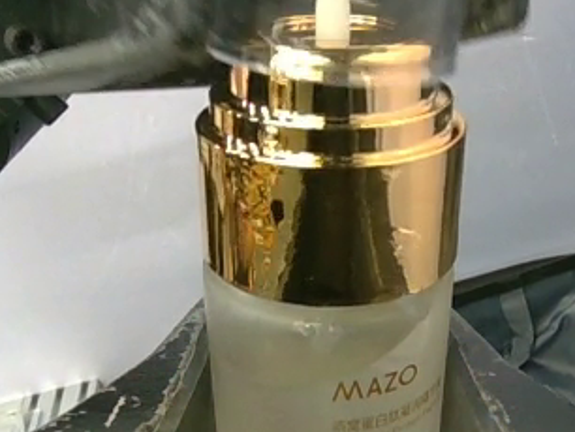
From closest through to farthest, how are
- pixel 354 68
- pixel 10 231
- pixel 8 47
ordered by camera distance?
pixel 354 68
pixel 8 47
pixel 10 231

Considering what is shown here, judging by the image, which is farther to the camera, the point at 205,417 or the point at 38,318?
the point at 38,318

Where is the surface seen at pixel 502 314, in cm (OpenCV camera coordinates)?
(19.8, 9.1, 66.2)

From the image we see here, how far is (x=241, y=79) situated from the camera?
0.091m

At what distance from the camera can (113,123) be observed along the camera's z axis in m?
0.702

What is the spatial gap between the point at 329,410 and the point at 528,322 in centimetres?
60.7

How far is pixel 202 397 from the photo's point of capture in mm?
94

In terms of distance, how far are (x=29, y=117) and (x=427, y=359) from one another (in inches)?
7.86

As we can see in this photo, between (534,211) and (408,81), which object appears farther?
(534,211)

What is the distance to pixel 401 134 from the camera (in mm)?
91

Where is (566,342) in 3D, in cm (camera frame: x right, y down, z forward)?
(26.0, 11.8, 66.5)

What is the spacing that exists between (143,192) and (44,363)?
255 mm

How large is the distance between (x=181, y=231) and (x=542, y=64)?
0.395 meters

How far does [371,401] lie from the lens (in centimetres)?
10.3

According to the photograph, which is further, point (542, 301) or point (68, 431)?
point (542, 301)

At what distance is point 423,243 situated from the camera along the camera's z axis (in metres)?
0.099

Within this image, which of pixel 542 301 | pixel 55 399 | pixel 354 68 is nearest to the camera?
pixel 354 68

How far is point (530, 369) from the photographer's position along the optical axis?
2.199 ft

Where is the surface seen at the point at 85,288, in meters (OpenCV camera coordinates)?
(-0.213, 0.077, 0.798)

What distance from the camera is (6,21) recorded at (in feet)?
0.457

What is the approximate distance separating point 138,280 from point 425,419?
2.326 ft

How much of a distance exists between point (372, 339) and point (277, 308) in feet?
0.045

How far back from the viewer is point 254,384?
0.106 metres
